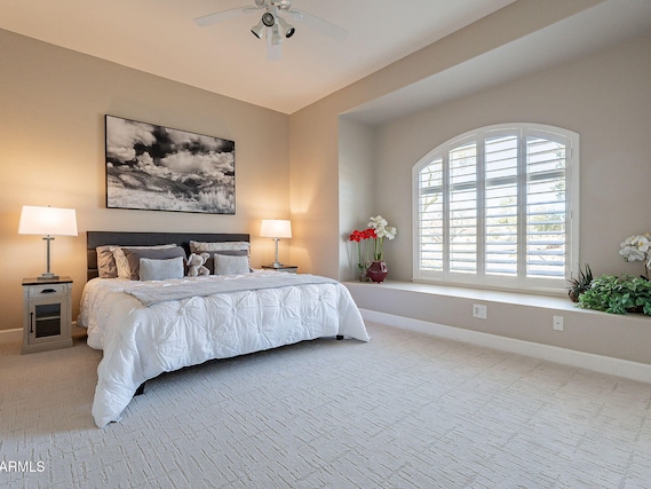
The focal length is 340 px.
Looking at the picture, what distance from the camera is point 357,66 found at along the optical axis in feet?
13.5

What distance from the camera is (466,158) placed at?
413 cm

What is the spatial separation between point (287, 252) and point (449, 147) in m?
2.88

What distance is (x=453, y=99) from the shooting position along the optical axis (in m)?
4.22

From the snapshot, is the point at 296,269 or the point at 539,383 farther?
the point at 296,269

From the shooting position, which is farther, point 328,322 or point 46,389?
point 328,322

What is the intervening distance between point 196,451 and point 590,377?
2799 mm

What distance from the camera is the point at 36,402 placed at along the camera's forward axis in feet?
7.18

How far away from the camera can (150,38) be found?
11.5 ft

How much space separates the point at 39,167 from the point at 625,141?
566cm

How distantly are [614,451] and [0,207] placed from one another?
512cm

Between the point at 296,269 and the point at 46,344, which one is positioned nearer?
the point at 46,344

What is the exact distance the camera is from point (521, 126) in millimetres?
3658

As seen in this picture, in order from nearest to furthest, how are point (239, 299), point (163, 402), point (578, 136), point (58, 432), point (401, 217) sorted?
point (58, 432), point (163, 402), point (239, 299), point (578, 136), point (401, 217)

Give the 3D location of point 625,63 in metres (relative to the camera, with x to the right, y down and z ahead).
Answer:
(2.66, -1.60, 3.03)

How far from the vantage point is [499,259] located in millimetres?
3812

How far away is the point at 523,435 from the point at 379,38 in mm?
3592

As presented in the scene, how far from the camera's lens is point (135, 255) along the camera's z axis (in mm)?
3609

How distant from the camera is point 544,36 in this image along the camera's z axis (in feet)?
9.51

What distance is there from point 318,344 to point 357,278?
176 centimetres

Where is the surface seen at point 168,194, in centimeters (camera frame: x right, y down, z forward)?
(-198, -64, 436)

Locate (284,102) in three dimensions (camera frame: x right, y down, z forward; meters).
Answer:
(-0.62, -2.13, 5.16)

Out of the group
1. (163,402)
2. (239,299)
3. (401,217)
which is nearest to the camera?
(163,402)
